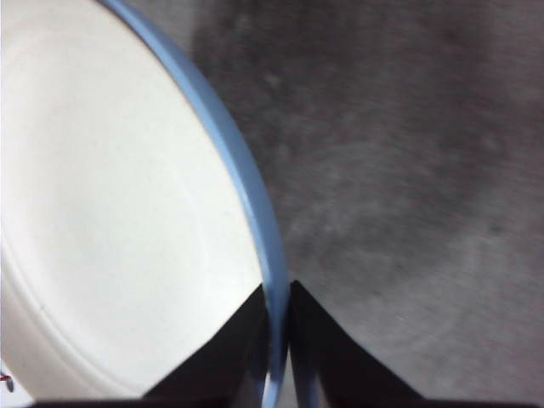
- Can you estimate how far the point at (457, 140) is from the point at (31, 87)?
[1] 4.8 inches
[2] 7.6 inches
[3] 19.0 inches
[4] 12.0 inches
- 2
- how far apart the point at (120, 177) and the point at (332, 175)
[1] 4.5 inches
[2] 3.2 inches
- 1
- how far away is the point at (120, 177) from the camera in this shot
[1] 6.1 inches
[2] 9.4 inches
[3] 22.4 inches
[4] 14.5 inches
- 1
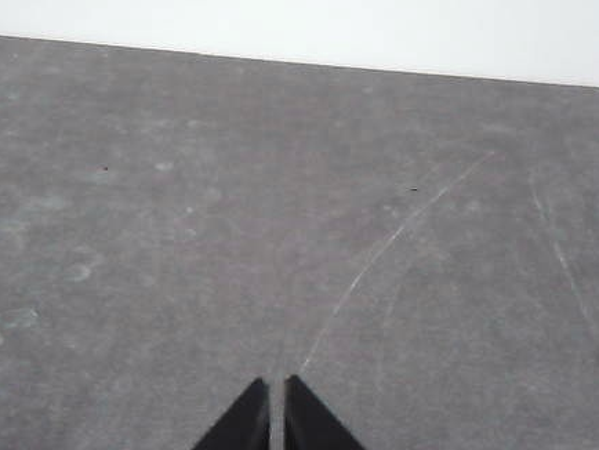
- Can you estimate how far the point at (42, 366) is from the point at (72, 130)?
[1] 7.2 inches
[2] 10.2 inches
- 2
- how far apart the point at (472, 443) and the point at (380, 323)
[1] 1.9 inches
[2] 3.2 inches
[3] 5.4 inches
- 2
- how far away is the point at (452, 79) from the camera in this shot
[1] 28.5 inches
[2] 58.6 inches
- 1
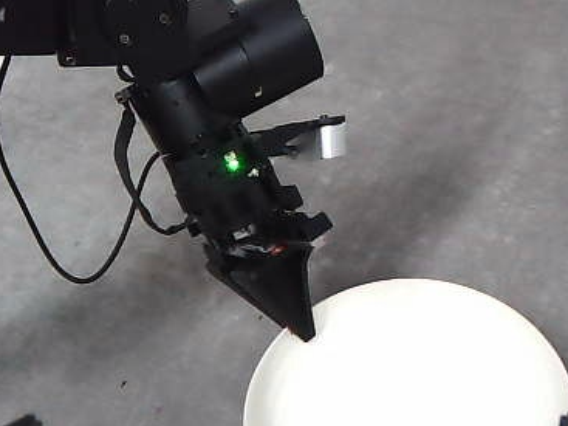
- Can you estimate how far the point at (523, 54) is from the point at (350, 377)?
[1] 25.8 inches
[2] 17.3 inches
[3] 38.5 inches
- 2
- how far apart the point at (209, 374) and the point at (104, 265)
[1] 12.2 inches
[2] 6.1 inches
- 2
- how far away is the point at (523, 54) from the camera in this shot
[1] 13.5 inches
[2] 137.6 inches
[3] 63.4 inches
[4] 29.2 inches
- 4
